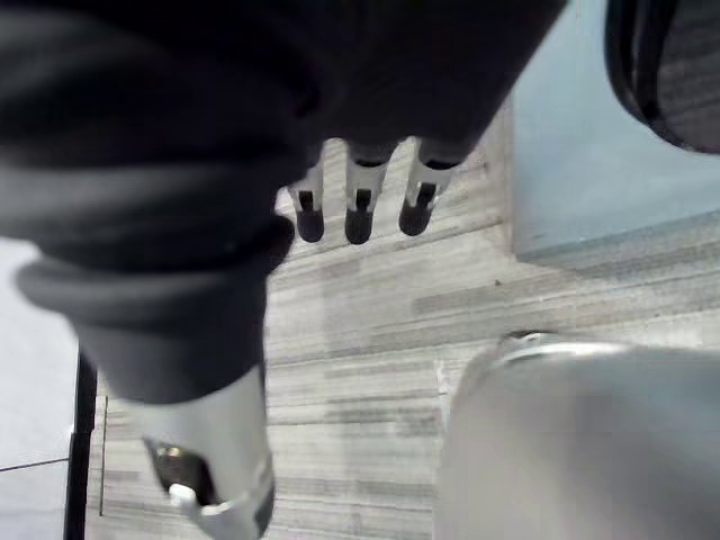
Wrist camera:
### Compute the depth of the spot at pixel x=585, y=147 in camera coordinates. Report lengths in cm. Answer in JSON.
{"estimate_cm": 30.1}

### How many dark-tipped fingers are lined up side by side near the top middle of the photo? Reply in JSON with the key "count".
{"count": 3}

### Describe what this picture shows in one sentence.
A robot hand with a black covering and silver-and-black fingertips hangs over a floor with grey streaks, with a pale blue surface at the upper right and a smooth grey object at the lower right.

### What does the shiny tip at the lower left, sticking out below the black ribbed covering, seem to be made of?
It seems to be made of silver-coloured metal.

